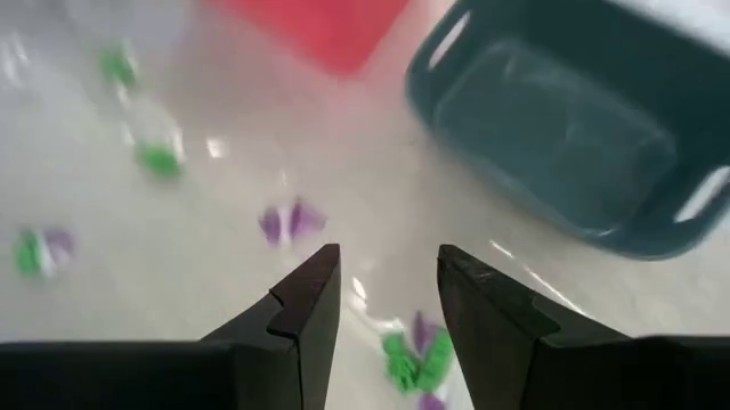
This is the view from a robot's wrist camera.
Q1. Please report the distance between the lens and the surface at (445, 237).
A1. 23.3 centimeters

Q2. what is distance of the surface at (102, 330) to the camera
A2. 27.5 centimeters

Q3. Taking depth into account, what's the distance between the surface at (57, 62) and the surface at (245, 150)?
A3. 21.1 centimeters

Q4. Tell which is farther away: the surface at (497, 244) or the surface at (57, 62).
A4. the surface at (57, 62)

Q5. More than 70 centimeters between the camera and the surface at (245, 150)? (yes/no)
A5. no

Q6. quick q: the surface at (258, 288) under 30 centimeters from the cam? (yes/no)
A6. yes

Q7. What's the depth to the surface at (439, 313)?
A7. 22.7 centimeters

